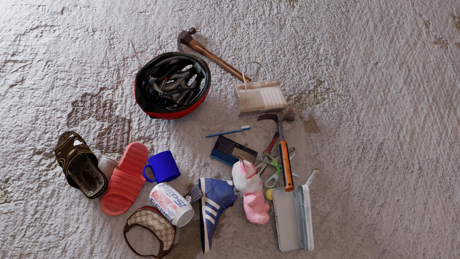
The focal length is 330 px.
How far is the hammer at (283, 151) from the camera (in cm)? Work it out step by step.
Edge pixels: (287, 113), (286, 191)
Real span across the line of sight ≈ 26.8 cm
Span in pixels = √((287 - 286)² + (191 - 113)²) = 78 px
Depth = focal length · real span / span in pixels = 330 · 26.8 / 78 = 113.4 cm
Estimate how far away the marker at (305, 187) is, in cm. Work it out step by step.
Edge pixels: (315, 168), (305, 200)
Real span across the line of sight ≈ 11.7 cm
Span in pixels = √((315 - 305)² + (200 - 168)²) = 34 px
Depth = focal length · real span / span in pixels = 330 · 11.7 / 34 = 113.6 cm
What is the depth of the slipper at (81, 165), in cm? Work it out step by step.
Edge pixels: (63, 132), (95, 197)
Real span across the line of sight ≈ 21.8 cm
Span in pixels = √((95 - 63)² + (197 - 132)²) = 72 px
Depth = focal length · real span / span in pixels = 330 · 21.8 / 72 = 99.9 cm
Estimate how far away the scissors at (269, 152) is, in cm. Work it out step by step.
Edge pixels: (277, 131), (259, 175)
Real span across the line of sight ≈ 16.9 cm
Span in pixels = √((277 - 259)² + (175 - 131)²) = 48 px
Depth = focal length · real span / span in pixels = 330 · 16.9 / 48 = 116.2 cm
